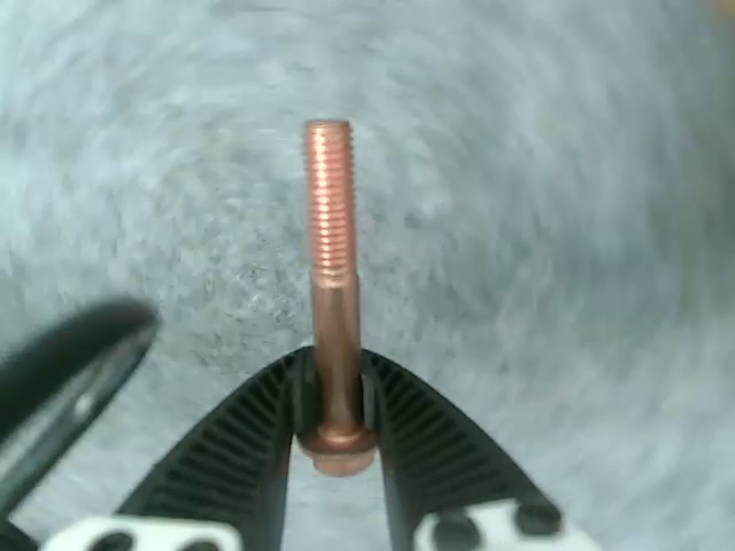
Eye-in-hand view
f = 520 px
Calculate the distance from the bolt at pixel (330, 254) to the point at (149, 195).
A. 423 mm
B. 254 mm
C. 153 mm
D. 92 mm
D.
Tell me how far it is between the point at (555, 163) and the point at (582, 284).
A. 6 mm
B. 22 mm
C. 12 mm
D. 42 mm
D.
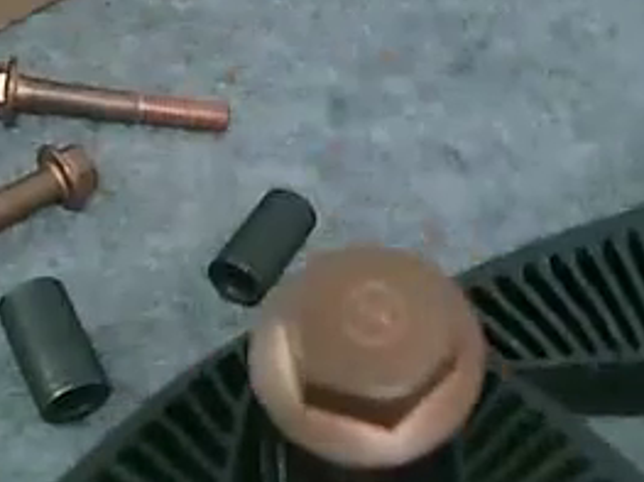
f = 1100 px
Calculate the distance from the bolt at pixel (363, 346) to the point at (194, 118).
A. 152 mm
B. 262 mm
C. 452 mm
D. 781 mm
B.
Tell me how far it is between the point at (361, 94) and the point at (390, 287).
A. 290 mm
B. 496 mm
A.
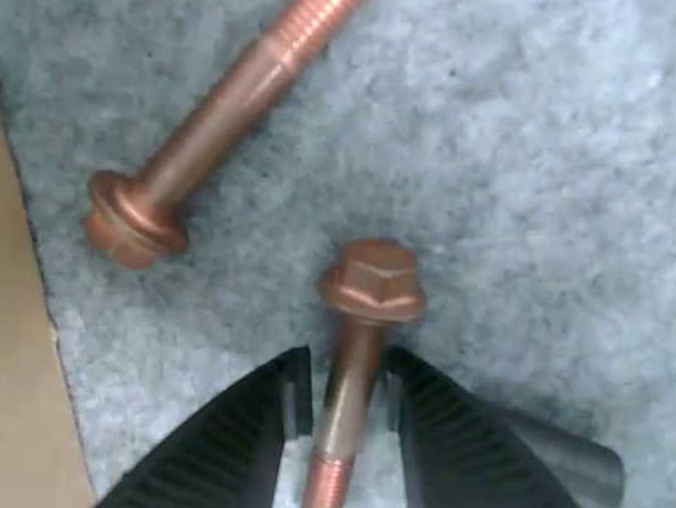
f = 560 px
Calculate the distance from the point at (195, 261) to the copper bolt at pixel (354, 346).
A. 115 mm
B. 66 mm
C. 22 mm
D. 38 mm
D.
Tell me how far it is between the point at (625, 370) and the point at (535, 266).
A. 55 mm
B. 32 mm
B.
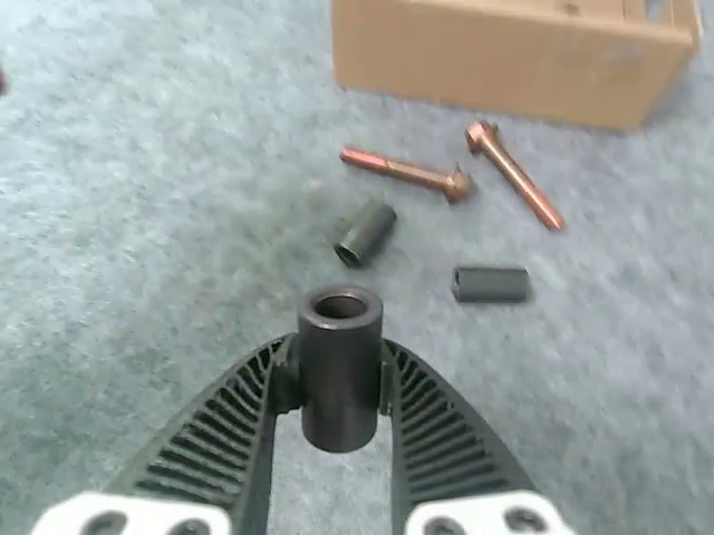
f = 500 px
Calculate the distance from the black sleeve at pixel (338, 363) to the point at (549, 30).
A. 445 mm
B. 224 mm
B.
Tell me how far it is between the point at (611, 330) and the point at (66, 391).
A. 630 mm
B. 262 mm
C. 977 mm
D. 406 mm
B.
